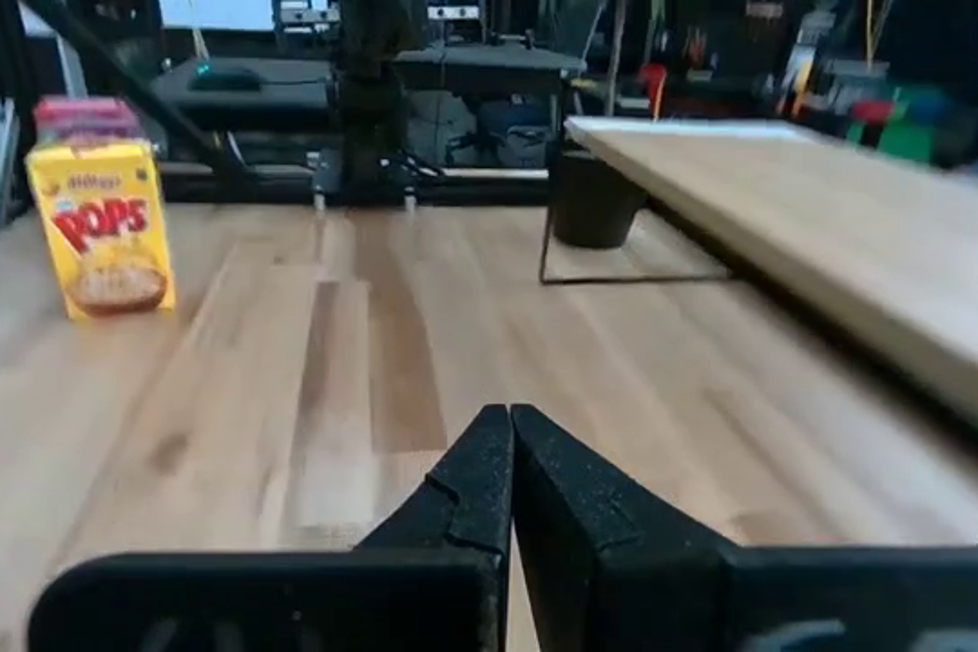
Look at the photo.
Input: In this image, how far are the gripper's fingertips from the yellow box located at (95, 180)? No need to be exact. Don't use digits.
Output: forty centimetres
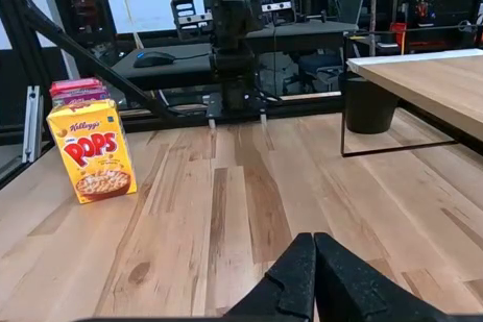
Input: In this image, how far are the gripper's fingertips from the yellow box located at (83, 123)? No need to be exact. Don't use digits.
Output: forty centimetres
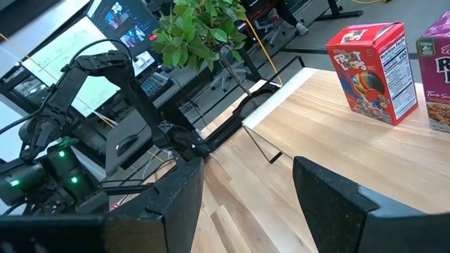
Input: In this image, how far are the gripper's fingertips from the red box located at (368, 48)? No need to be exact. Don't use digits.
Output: twenty-two centimetres
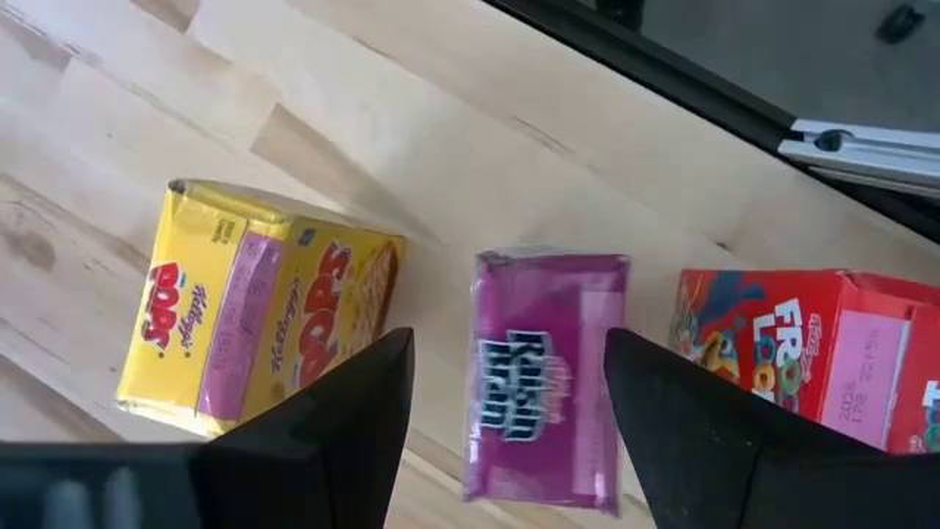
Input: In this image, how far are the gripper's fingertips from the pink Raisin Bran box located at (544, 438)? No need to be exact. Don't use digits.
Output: four centimetres
